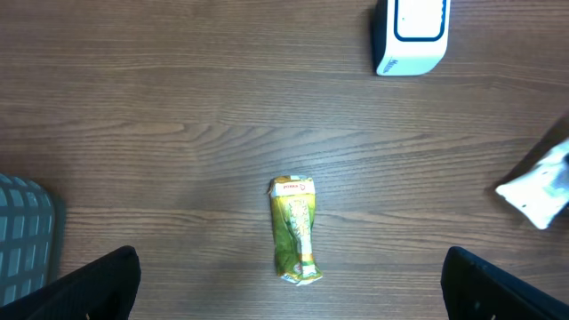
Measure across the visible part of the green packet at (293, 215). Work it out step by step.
Physical size: about 13.6 cm
Edges: (290, 176), (300, 284)
Size in pixels = sqrt((300 - 290)^2 + (284 - 176)^2) = 108 px
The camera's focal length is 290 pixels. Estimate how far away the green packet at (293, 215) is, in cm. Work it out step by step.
Depth = focal length * physical size / size in pixels = 290 * 13.6 / 108 = 36.5 cm
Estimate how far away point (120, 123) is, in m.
0.410
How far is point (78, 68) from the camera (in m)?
0.417
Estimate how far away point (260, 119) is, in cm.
42.6
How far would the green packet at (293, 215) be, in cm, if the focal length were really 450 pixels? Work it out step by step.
Depth = focal length * physical size / size in pixels = 450 * 13.6 / 108 = 56.7 cm
